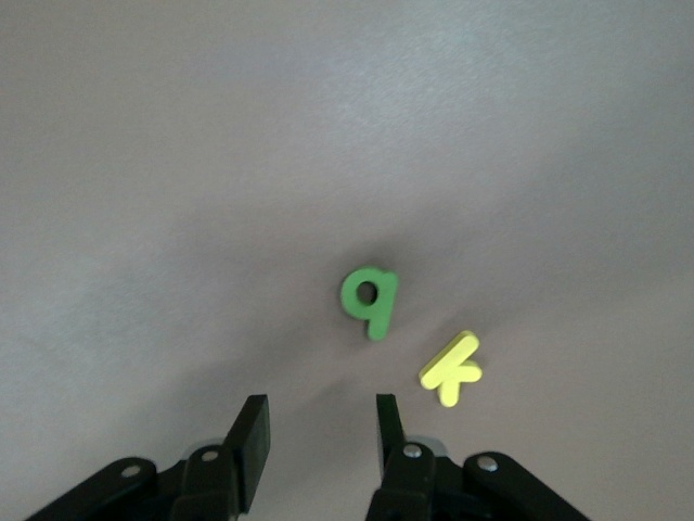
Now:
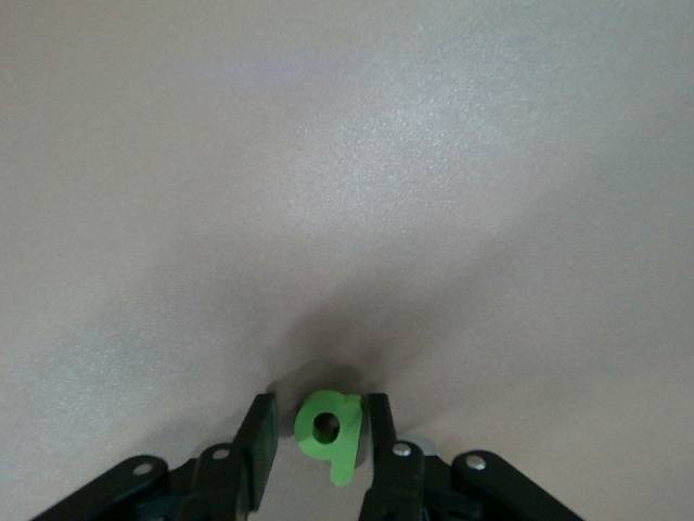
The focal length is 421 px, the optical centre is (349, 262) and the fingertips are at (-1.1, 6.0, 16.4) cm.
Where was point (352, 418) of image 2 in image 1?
[388, 286]
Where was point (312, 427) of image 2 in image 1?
[355, 293]
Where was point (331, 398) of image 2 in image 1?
[369, 273]
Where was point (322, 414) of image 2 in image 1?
[363, 283]
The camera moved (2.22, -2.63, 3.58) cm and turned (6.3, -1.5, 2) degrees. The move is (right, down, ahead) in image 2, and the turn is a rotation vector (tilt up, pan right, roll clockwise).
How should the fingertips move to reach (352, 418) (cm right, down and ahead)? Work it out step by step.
In image 1: (388, 286)
Lens distortion: small
Without the rotation = (388, 286) rotated by (-6.3, 1.5, -2) degrees = (401, 331)
Shift in y = 331 − 418 = -87 px
Pixels from centre = 331 − 262 = 69 px
Depth = (focal length × move down − pixels from centre × move ahead) / shift = (421 × (-2.63) − 69 × 3.58) / (-87) = (-1107.23 − 247.02) / (-87) = -1354.25 / (-87) = 15.6 cm
Right of the camera = (x − centre x) × depth / focal length = (352 − 349) × 15.6 / 421 = 0.1 cm
Down from the camera = (y − centre y) × depth / focal length = (418 − 262) × 15.6 / 421 = 5.8 cm
From the fingertips = (right, down, depth) − fingertips = (0.1, 5.8, 15.6) − (-1.1, 6.0, 16.4) = (1.2, -0.2, -0.8) cm
Between the fingers? yes
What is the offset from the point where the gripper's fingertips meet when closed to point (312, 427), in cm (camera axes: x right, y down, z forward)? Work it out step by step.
In image 1: (355, 293)
Lens distortion: small
Without the rotation = (355, 293) rotated by (-6.3, 1.5, -2) degrees = (368, 340)
Shift in y = 340 − 427 = -87 px
Pixels from centre = 340 − 262 = 78 px
Depth = (focal length × move down − pixels from centre × move ahead) / shift = (421 × (-2.63) − 78 × 3.58) / (-87) = (-1107.23 − 279.24) / (-87) = -1386.47 / (-87) = 15.9 cm
Right of the camera = (x − centre x) × depth / focal length = (312 − 349) × 15.9 / 421 = -1.4 cm
Down from the camera = (y − centre y) × depth / focal length = (427 − 262) × 15.9 / 421 = 6.2 cm
From the fingertips = (right, down, depth) − fingertips = (-1.4, 6.2, 15.9) − (-1.1, 6.0, 16.4) = (-0.3, 0.2, -0.5) cm
Between the fingers? yes
